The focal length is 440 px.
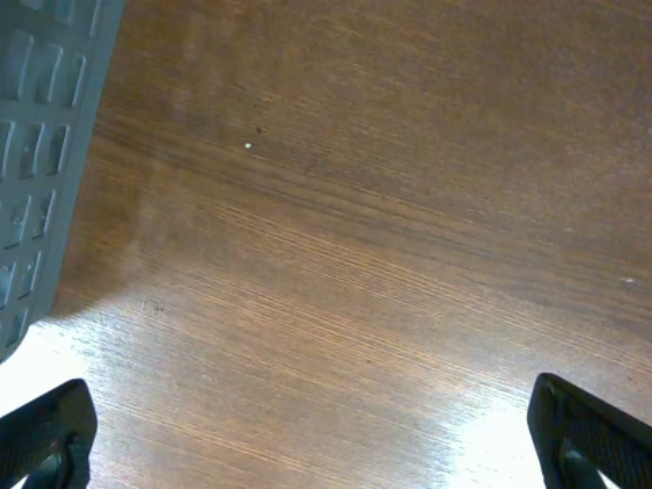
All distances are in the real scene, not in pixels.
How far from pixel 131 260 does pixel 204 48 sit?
144mm

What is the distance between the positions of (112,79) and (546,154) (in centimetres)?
26.8

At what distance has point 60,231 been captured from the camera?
27.1cm

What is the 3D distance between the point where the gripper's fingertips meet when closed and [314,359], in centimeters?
20.4

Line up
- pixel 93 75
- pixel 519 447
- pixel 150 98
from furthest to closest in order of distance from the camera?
1. pixel 519 447
2. pixel 150 98
3. pixel 93 75

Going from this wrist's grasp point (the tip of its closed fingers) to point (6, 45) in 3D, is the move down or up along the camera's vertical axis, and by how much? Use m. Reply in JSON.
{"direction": "up", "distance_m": 0.111}

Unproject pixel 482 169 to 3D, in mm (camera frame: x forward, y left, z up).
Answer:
(266, -94, 45)

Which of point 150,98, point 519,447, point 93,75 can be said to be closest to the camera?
point 93,75

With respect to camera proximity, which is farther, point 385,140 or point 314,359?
point 314,359

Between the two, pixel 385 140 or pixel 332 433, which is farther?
pixel 332 433

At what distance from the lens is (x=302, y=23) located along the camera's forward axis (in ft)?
0.847

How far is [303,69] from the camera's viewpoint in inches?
10.34

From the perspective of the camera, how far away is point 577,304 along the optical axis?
276 mm

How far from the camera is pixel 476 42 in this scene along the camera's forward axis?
254 millimetres

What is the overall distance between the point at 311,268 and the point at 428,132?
110 mm

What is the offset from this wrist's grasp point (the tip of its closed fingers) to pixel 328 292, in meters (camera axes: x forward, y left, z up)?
(0.191, -0.004, 0.003)

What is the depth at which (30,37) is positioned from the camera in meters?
0.178

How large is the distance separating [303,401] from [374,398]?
0.048 metres

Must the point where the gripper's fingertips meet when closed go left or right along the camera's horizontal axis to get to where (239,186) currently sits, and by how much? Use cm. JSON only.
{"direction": "left", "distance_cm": 5.1}

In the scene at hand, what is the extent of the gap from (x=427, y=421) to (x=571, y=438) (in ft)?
0.781

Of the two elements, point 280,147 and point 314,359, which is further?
point 314,359

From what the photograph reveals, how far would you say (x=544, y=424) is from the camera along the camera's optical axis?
0.087 meters

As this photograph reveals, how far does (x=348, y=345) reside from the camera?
29.2 centimetres

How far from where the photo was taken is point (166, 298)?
0.964 feet

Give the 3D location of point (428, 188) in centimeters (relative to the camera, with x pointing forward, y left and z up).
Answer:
(27.0, -6.2, 3.4)

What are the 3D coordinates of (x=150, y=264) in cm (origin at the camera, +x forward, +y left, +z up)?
(29.0, 11.7, -1.3)

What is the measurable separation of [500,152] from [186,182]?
0.635ft
